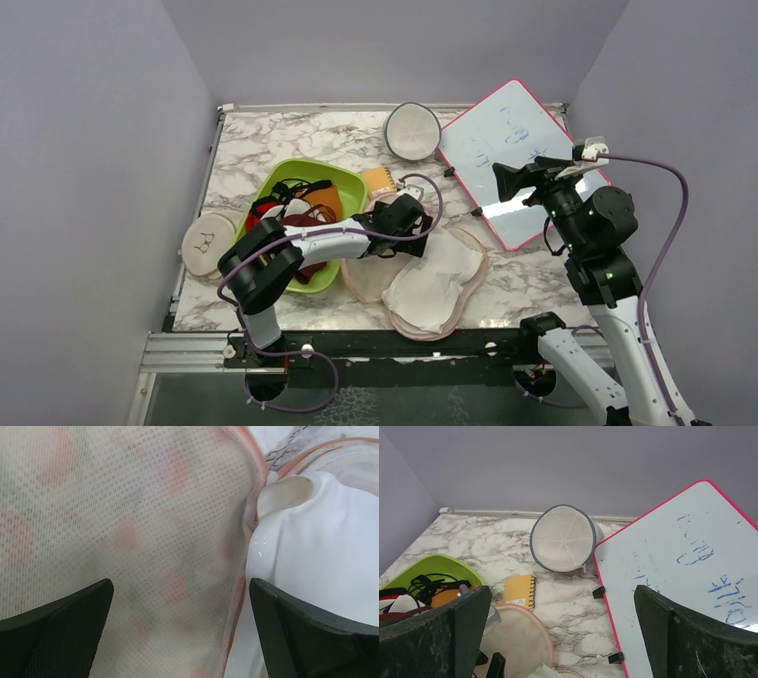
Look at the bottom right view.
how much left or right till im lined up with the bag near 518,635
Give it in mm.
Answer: Left by 105 mm
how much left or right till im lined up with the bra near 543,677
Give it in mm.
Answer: Left by 44 mm
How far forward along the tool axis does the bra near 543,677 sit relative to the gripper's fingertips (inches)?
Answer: Approx. 1.2 in
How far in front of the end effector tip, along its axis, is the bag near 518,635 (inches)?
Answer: Approx. 4.8 in
